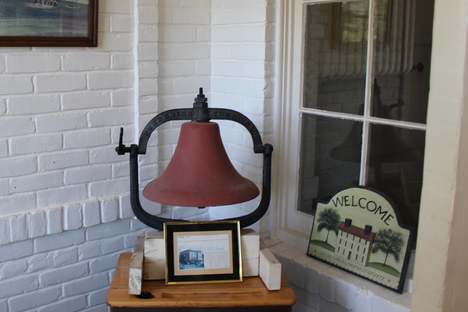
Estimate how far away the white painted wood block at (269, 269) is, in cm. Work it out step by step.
Edge pixels: (269, 249), (268, 290)
Real size ≈ 14.8 cm
Apparent size = √((269 − 268)² + (290 − 249)²) = 41 px
Focal length ≈ 450 px
Depth = focal length × real size / apparent size = 450 × 14.8 / 41 = 162.4 cm
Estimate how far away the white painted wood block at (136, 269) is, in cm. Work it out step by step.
Edge pixels: (138, 236), (134, 295)
Real size ≈ 20.7 cm
Apparent size = √((138 − 134)² + (295 − 236)²) = 59 px
Depth = focal length × real size / apparent size = 450 × 20.7 / 59 = 157.9 cm
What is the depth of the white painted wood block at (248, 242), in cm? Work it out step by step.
Edge pixels: (249, 228), (250, 258)
Real size ≈ 11.5 cm
Apparent size = √((250 − 249)² + (258 − 228)²) = 30 px
Depth = focal length × real size / apparent size = 450 × 11.5 / 30 = 172.5 cm
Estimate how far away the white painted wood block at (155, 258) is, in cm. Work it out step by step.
Edge pixels: (154, 231), (154, 279)
Real size ≈ 18.0 cm
Apparent size = 279 − 231 = 48 px
Depth = focal length × real size / apparent size = 450 × 18.0 / 48 = 168.8 cm
